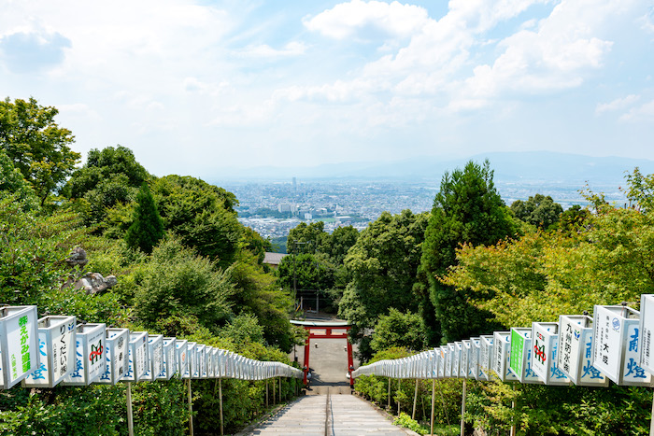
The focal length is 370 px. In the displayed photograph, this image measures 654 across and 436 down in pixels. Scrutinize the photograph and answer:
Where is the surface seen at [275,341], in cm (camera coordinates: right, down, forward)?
(-290, 690, 2081)

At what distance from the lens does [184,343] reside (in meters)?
5.71

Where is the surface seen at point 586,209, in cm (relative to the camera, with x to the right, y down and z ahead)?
(631, -20, 905)

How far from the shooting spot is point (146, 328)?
32.6 feet

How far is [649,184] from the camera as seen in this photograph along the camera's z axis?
24.5 ft

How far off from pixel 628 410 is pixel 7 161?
690 inches

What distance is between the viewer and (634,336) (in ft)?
7.59

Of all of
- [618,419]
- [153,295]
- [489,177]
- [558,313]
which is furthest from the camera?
[489,177]

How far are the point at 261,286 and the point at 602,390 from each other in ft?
54.8

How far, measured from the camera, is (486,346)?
5.04 meters

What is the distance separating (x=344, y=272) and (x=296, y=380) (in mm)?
11638

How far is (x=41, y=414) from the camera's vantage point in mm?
3182

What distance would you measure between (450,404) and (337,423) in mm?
3302

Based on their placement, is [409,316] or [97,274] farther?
[409,316]

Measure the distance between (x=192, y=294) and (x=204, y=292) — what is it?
0.39m

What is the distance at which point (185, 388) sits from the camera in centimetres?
656

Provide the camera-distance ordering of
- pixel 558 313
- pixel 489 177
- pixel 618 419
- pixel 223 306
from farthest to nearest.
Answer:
1. pixel 489 177
2. pixel 223 306
3. pixel 558 313
4. pixel 618 419

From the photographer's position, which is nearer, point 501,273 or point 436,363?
point 436,363

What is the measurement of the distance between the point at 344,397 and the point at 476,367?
1392 centimetres

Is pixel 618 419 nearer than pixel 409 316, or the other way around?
pixel 618 419

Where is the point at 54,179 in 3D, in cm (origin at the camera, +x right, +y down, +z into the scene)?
(-1416, -199, 1936)

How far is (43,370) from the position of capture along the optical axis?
9.50ft

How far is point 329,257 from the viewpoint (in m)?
40.3
